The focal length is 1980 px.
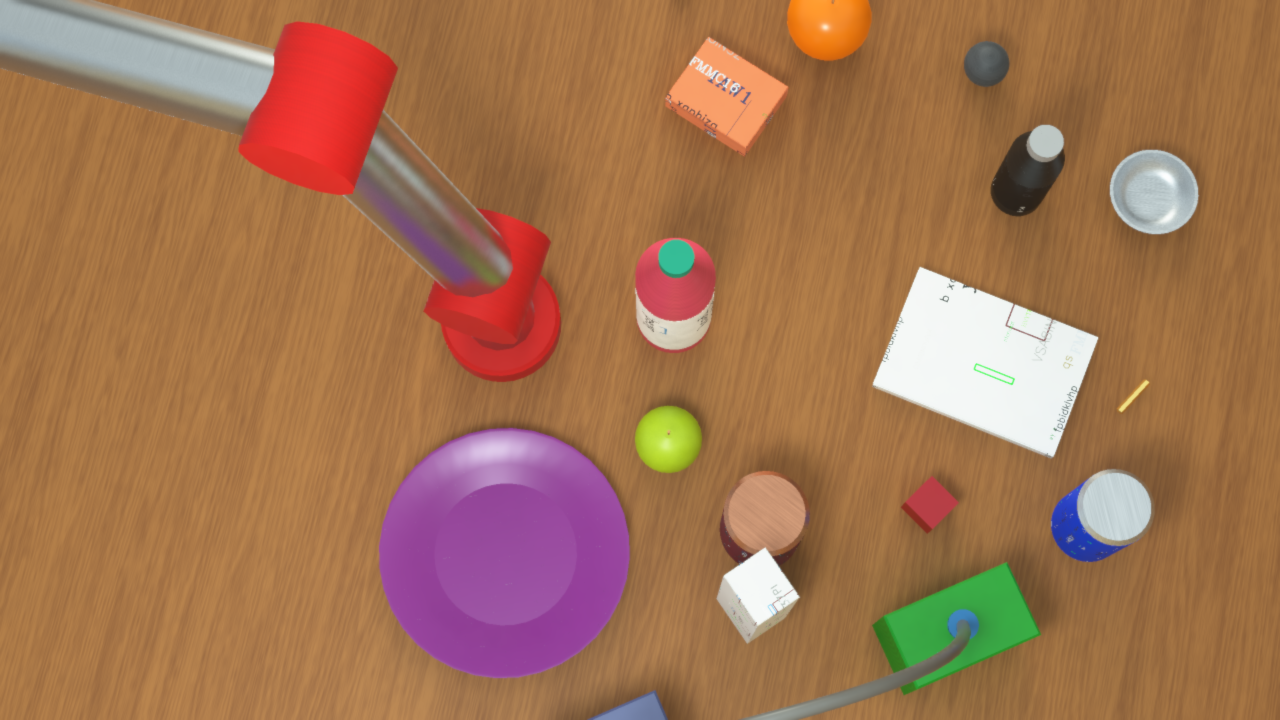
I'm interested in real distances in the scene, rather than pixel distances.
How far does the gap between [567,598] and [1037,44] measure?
27.39 inches

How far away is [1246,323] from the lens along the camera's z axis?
1838mm

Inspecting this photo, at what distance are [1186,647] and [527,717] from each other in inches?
23.40

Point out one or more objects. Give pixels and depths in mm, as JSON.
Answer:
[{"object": "can", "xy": [1103, 515], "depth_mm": 1677}]

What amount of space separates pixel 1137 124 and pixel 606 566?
2.160 feet

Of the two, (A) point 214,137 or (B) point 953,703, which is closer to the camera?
(B) point 953,703

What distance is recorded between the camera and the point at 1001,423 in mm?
1808

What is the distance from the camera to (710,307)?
1748mm

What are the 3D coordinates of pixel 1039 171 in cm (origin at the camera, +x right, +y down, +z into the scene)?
(35.4, -16.7, 175.1)

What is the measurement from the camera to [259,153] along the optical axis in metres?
1.33

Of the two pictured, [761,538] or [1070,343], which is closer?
[761,538]

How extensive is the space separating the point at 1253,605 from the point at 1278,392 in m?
0.20

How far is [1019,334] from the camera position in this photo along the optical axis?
182.6 cm

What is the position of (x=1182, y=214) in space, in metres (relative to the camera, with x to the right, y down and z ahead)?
(0.507, -0.136, 1.847)

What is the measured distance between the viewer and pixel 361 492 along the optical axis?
1.81 metres

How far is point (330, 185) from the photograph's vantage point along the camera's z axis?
135.6 centimetres

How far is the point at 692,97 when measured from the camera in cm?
186.2
